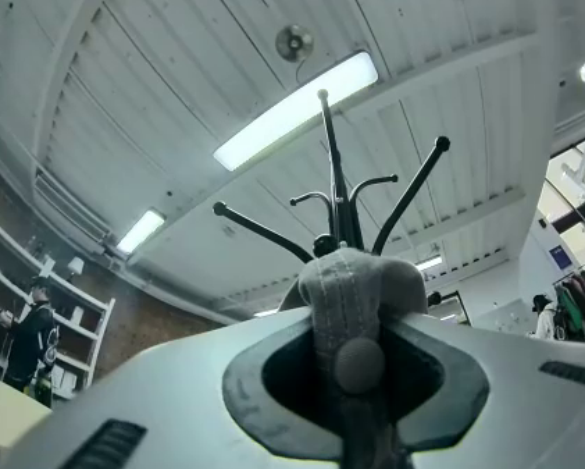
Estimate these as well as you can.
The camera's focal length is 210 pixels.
### Which would the camera see as farther away: the spot at pixel <350, 184> or the spot at pixel <418, 125>?
[A] the spot at pixel <350, 184> [B] the spot at pixel <418, 125>
A

### Please tell me whether the spot at pixel <300, 59> or the spot at pixel <254, 169> is farther from the camera.
[A] the spot at pixel <254, 169> [B] the spot at pixel <300, 59>
A

### How far back is the spot at pixel <392, 199> relative to the spot at pixel <378, 93>, as seen by the camera?
[A] 0.71 m [B] 1.55 m
A

